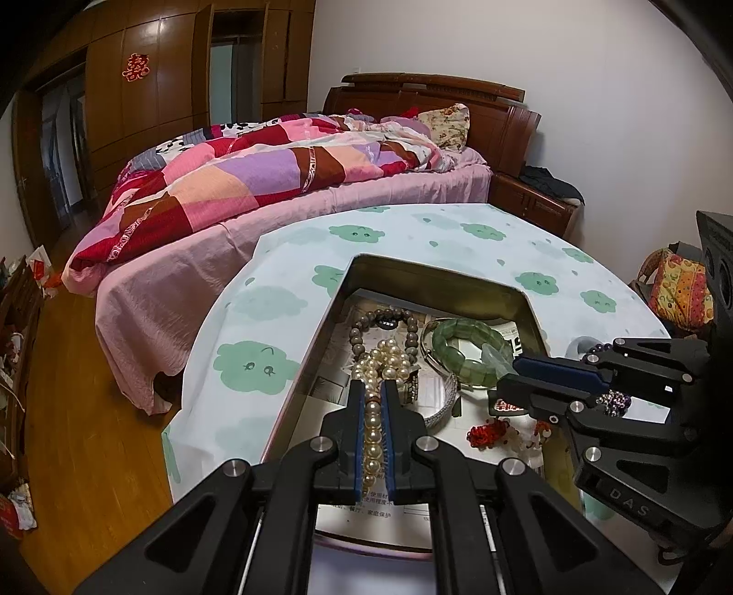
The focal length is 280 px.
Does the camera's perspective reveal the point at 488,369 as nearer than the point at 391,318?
Yes

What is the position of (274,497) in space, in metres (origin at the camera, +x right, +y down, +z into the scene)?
(-0.023, 0.044, 0.055)

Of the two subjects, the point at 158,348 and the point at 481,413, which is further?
the point at 158,348

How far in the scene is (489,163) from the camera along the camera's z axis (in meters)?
1.459

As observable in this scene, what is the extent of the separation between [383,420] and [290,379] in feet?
0.325

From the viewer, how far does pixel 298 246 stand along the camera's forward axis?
299 millimetres

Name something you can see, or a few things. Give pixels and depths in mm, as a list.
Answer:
- quilted bed (275, 174): 733 mm

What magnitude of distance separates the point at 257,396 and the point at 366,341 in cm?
8.9

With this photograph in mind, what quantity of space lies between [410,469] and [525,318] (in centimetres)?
17.9

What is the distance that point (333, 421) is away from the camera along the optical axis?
0.091 m

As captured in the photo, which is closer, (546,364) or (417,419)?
(417,419)

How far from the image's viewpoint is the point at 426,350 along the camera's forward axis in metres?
0.204

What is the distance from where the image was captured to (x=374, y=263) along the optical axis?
226 millimetres

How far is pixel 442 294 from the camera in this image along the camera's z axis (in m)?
0.231

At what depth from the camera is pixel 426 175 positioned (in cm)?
114.2

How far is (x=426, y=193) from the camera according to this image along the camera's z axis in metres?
1.107

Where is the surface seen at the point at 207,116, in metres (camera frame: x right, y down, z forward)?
(-1.563, -1.924, 1.870)

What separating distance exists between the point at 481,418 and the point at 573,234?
1930mm
